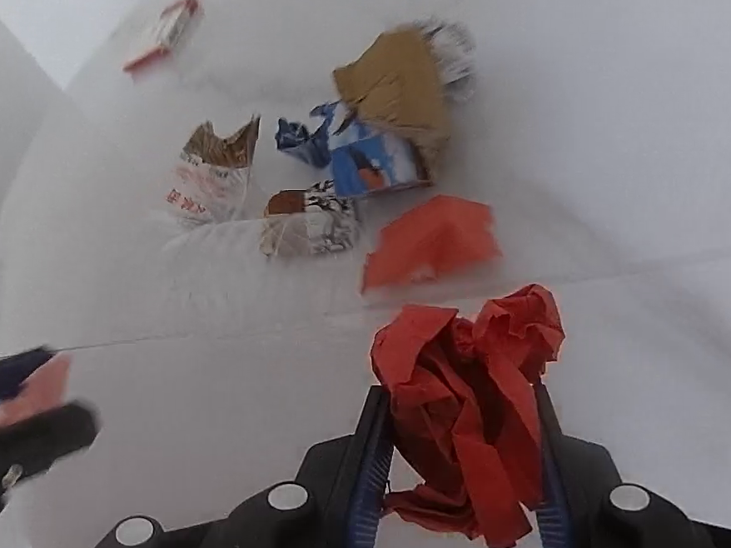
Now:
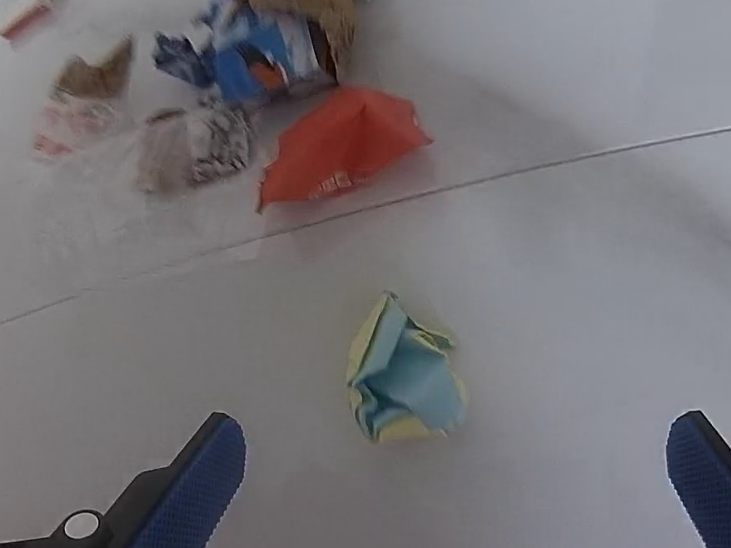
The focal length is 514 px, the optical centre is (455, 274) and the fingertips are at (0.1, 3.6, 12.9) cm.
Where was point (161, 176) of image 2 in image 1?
[282, 248]
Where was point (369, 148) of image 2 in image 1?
[451, 253]
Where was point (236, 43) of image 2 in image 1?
[347, 146]
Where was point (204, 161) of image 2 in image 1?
[318, 239]
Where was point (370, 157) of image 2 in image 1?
[452, 259]
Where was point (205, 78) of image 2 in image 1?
[320, 159]
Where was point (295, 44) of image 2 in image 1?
[397, 155]
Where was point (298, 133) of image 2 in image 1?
[395, 232]
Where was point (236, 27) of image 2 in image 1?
[347, 132]
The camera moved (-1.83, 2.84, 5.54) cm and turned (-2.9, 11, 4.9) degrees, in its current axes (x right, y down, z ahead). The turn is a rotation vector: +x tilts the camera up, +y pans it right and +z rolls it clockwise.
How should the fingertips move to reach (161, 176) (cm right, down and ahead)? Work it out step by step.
Same point in image 1: (282, 248)
Lens distortion: too large to triangulate
Estimated depth ~ 22.5 cm
Right of the camera ~ -14.8 cm
Down from the camera ~ -4.9 cm
From the fingertips = (right, down, depth) - fingertips = (-14.8, -4.9, 22.5) - (0.1, 3.6, 12.9) = (-14.9, -8.5, 9.6) cm
Between the fingers? no
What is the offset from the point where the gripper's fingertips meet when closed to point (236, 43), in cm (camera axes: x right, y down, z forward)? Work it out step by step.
Same point in image 1: (347, 146)
Lens distortion: too large to triangulate
Estimated depth ~ 20.2 cm
Right of the camera ~ -10.0 cm
Down from the camera ~ -10.5 cm
From the fingertips = (right, down, depth) - fingertips = (-10.0, -10.5, 20.2) - (0.1, 3.6, 12.9) = (-10.1, -14.1, 7.3) cm
Between the fingers? no
